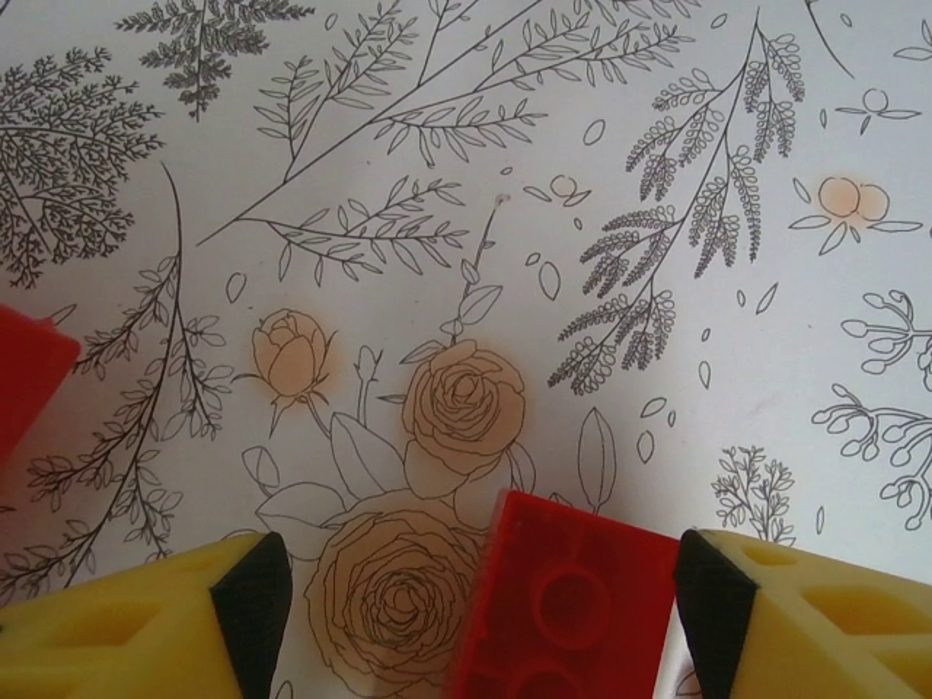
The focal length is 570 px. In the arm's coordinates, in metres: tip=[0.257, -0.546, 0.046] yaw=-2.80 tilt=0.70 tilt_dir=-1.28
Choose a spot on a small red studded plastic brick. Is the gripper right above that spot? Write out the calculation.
Small red studded plastic brick: at (561, 613)
Where the gripper would land: (481, 557)
Error right in the picture: about 0.012 m
Error up in the picture: about -0.010 m
Picture right, in the arm's axes = (cos(yaw), sin(yaw)) = (cos(-2.80), sin(-2.80)) = (-0.942, -0.335)
Picture up, in the arm's axes = (-sin(yaw), cos(yaw)) = (0.335, -0.942)
Move = error right * picture right + error up * picture up = 0.012 * (-0.942, -0.335) + (-0.010) * (0.335, -0.942) = (-0.015, 0.005) m
Target = tip + move = (0.257, -0.546) + (-0.015, 0.005) = (0.242, -0.541) m
Length of the move = sqrt((-0.015)^2 + 0.005^2) = 0.016 m
Lined up (within 0.02 m)? 0.016 < 0.02, so yes
